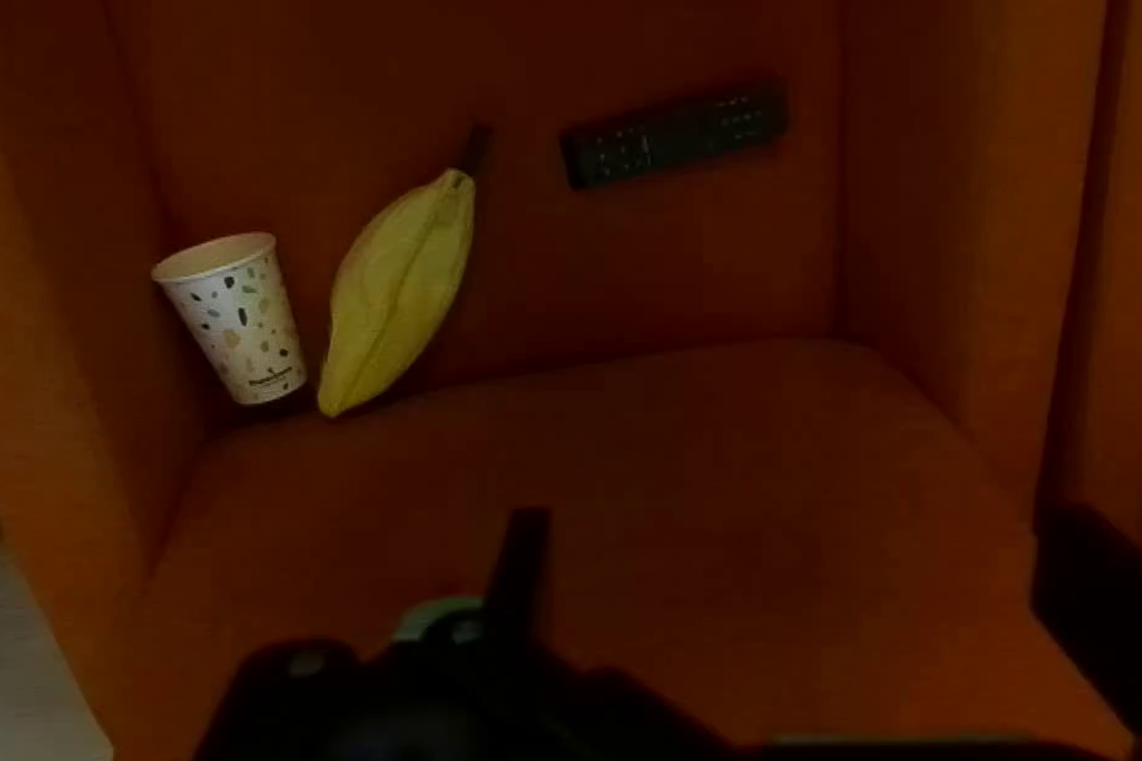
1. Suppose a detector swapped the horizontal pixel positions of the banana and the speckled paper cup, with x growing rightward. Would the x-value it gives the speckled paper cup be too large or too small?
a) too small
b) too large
b
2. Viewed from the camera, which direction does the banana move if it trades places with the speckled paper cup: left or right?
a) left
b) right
a
